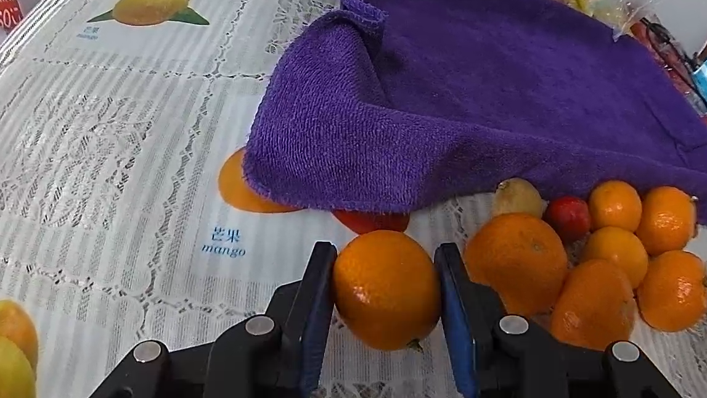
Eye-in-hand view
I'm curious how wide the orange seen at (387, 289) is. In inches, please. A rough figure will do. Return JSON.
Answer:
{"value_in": 1}
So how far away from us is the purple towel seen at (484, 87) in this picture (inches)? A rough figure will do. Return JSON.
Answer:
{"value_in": 9}
